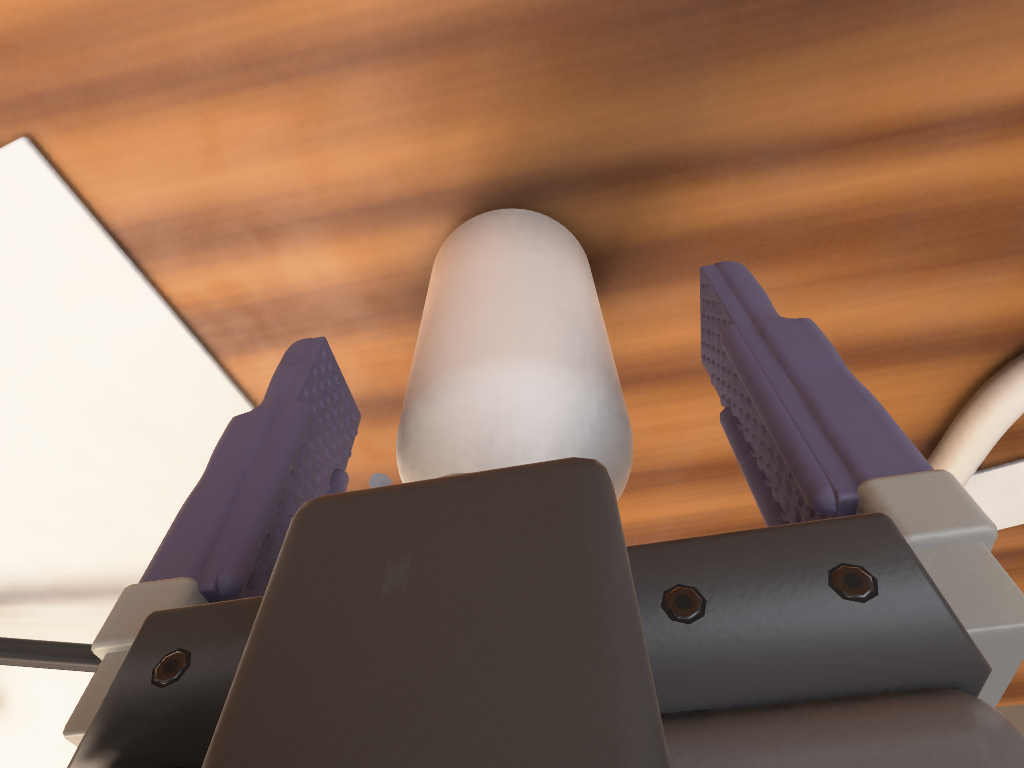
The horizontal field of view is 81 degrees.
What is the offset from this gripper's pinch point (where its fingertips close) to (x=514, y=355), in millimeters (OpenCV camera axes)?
(-1, 3, -23)

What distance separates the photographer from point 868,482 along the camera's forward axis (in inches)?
3.29

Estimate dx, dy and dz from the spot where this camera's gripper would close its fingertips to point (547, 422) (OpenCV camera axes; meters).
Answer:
(0.006, 0.018, -0.030)

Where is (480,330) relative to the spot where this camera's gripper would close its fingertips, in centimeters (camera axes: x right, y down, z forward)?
(-0.9, -0.3, -1.2)

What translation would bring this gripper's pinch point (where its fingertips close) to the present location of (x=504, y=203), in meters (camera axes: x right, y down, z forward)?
(-0.004, -0.054, 0.053)

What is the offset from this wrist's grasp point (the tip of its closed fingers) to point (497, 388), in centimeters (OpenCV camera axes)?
(-0.4, 1.1, -2.8)

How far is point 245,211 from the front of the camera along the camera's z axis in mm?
212

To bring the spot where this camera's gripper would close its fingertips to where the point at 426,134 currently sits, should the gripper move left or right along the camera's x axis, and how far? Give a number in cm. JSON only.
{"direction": "left", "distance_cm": 2.9}

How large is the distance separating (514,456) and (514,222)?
10.0cm

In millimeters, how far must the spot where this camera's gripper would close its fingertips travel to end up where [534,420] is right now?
36

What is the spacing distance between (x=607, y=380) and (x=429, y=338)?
0.049 m

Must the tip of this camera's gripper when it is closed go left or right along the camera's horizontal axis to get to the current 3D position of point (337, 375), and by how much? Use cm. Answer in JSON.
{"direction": "left", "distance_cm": 4.7}

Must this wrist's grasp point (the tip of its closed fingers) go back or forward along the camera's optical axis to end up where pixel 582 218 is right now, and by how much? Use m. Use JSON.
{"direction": "forward", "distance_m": 0.057}

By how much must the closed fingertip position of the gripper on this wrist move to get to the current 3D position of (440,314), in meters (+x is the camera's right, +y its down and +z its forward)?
(-0.021, -0.009, 0.007)

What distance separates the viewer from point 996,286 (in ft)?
0.764

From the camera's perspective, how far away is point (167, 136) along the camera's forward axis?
197 millimetres

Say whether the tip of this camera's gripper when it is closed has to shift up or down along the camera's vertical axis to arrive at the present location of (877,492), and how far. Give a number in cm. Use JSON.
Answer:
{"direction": "down", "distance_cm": 2.5}

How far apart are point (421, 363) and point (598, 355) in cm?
4.5

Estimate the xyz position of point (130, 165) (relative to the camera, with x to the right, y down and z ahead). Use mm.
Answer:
(-129, -74, 202)

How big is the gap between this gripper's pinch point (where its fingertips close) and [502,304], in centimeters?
1.2
